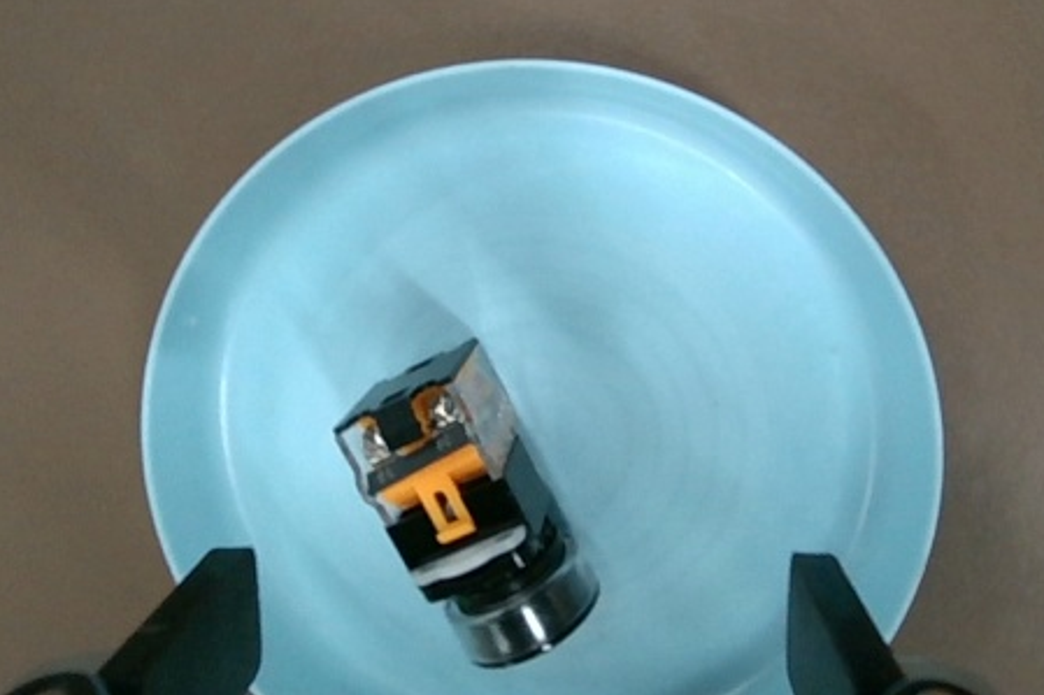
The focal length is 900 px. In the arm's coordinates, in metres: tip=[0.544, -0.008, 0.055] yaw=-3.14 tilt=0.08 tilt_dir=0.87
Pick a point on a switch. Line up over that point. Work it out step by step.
Switch: pixel (459, 496)
Where the gripper would land: (539, 523)
Offset right in the picture ≈ -0.017 m
Offset up in the picture ≈ 0.007 m
Picture right, in the arm's axes = (cos(yaw), sin(yaw)) = (cos(-3.14), sin(-3.14)) = (-1.000, -0.002)
Picture up, in the arm's axes = (-sin(yaw), cos(yaw)) = (0.002, -1.000)
Move = offset right × picture right + offset up × picture up = -0.017 × (-1.000, -0.002) + 0.007 × (0.002, -1.000) = (0.017, -0.007) m
New position = tip + move = (0.544, -0.008) + (0.017, -0.007) = (0.561, -0.015) m
Length of the move = √(0.017² + (-0.007)²) = 0.018 m
Lined up before moving (within 0.02 m)? 0.018 < 0.02, so yes
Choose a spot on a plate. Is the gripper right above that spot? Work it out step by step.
Plate: pixel (759, 324)
Where the gripper would land: (539, 523)
Offset right in the picture ≈ 0.051 m
Offset up in the picture ≈ 0.038 m
Picture right, in the arm's axes = (cos(yaw), sin(yaw)) = (cos(-3.14), sin(-3.14)) = (-1.000, -0.002)
Picture up, in the arm's axes = (-sin(yaw), cos(yaw)) = (0.002, -1.000)
Move = offset right × picture right + offset up × picture up = 0.051 × (-1.000, -0.002) + 0.038 × (0.002, -1.000) = (-0.051, -0.038) m
New position = tip + move = (0.544, -0.008) + (-0.051, -0.038) = (0.493, -0.046) m
Length of the move = √((-0.051)² + (-0.038)²) = 0.064 m
Lined up (within 0.02 m)? 0.064 ≥ 0.02, so no
